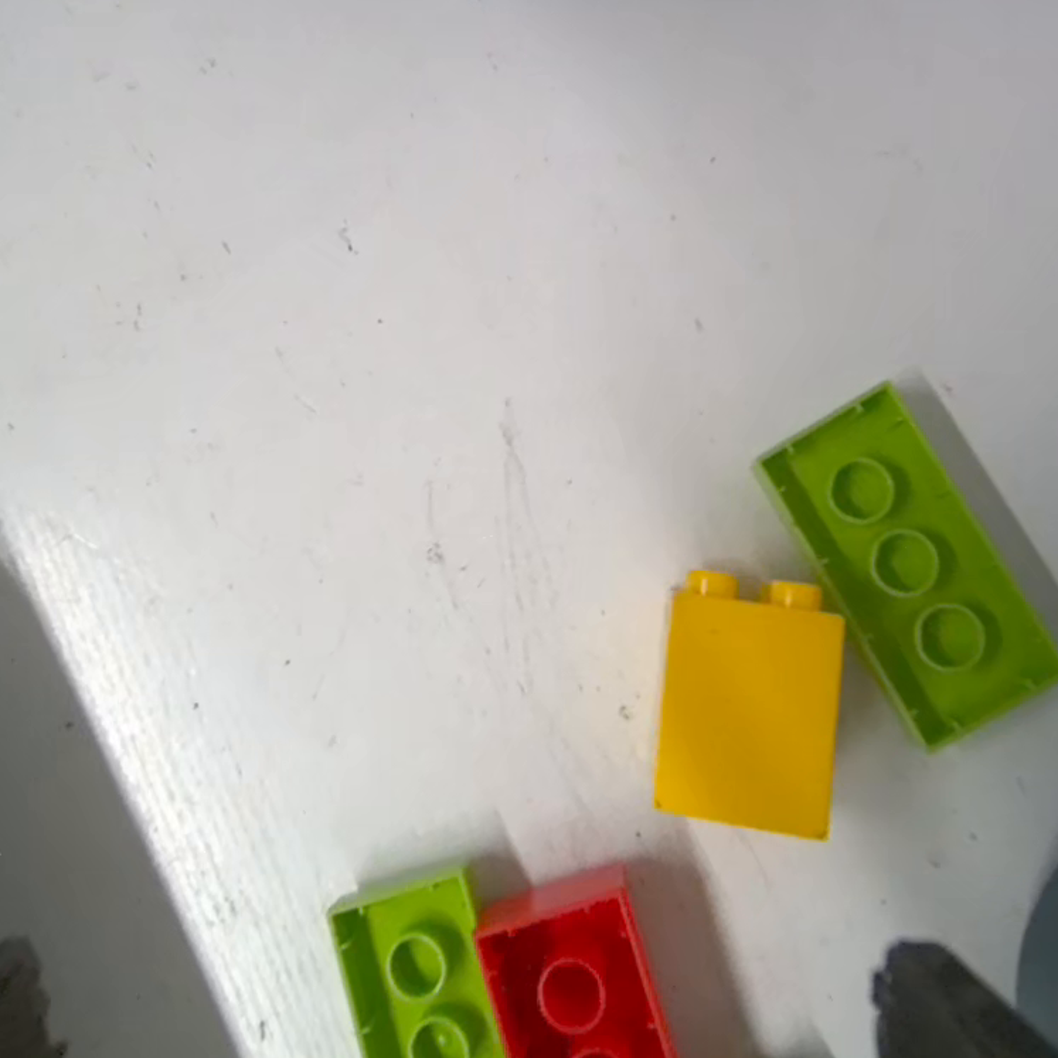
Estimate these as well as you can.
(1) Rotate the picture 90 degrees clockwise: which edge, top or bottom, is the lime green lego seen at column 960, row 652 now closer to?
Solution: Bottom.
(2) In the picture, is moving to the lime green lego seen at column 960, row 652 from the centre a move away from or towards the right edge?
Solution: Towards.
